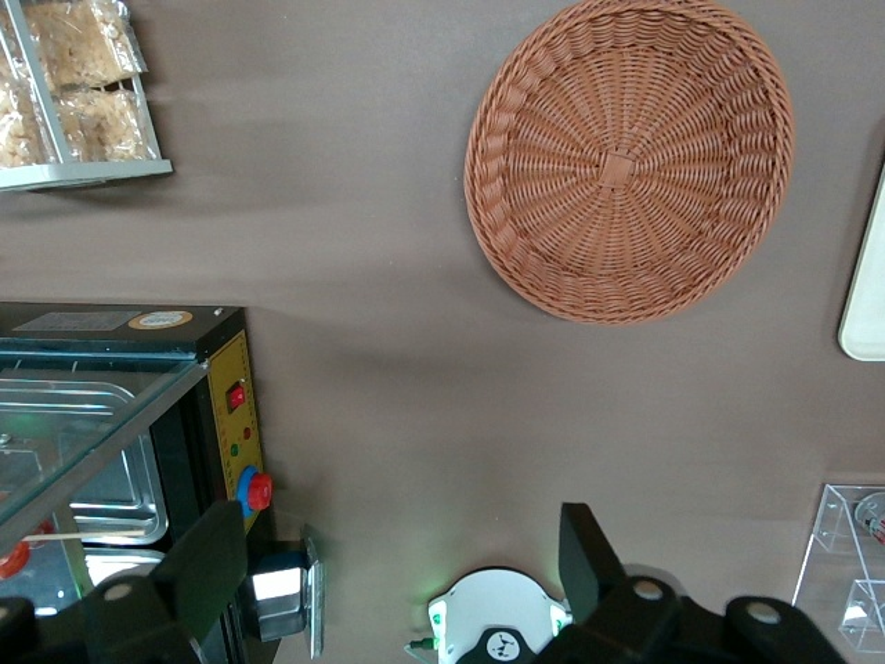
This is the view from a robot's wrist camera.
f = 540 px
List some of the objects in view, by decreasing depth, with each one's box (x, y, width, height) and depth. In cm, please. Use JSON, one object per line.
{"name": "clear acrylic box", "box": [792, 484, 93, 180], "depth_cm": 70.5}
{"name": "metal tray", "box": [84, 548, 81, 37], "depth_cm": 60.8}
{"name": "metal tray", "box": [0, 378, 167, 167], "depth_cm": 59.8}
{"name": "round wicker basket", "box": [465, 0, 329, 324], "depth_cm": 52.8}
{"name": "bag of popcorn", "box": [58, 90, 98, 72], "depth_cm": 50.0}
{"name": "bag of popcorn", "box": [22, 0, 123, 93], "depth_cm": 48.3}
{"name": "light blue rack", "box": [0, 0, 173, 191], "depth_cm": 41.4}

